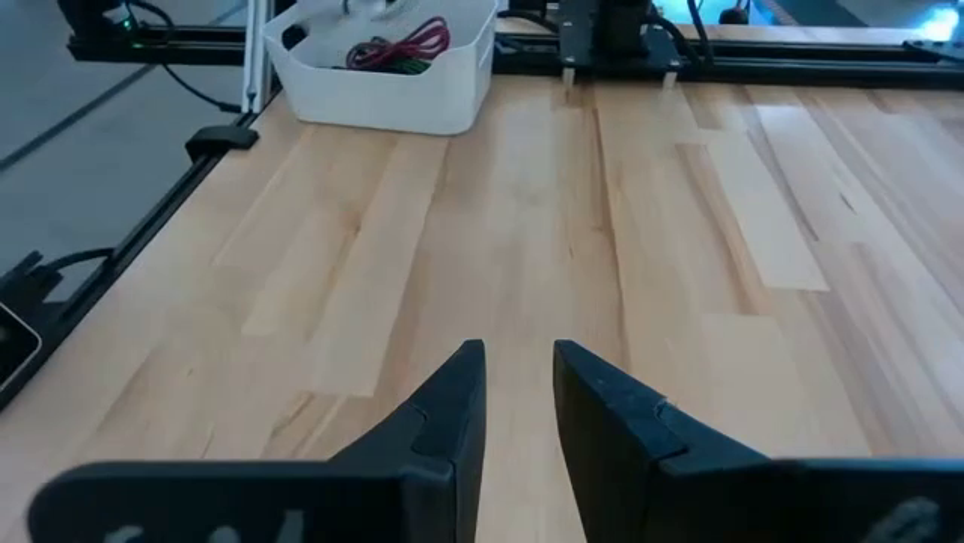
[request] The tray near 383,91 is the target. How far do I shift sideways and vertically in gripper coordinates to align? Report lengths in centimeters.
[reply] Move the gripper 9.4 cm to the left and 5.7 cm up.
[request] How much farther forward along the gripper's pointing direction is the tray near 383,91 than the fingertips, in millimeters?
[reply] Approx. 355 mm.
